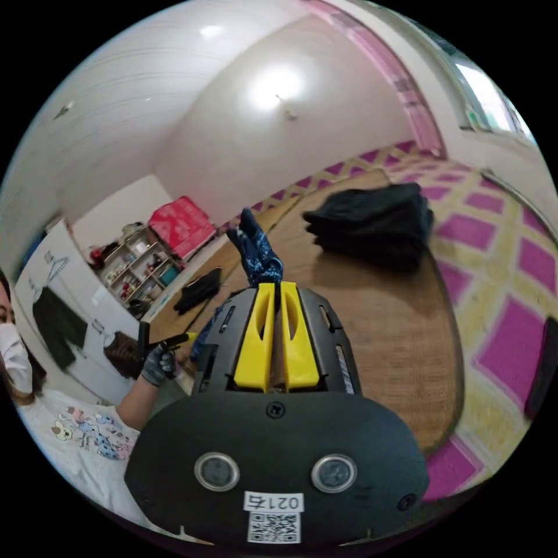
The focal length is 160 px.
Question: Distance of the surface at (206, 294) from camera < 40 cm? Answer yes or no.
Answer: no

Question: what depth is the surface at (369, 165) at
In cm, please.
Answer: 135.4 cm

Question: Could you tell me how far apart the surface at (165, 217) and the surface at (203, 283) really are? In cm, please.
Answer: 278.2 cm

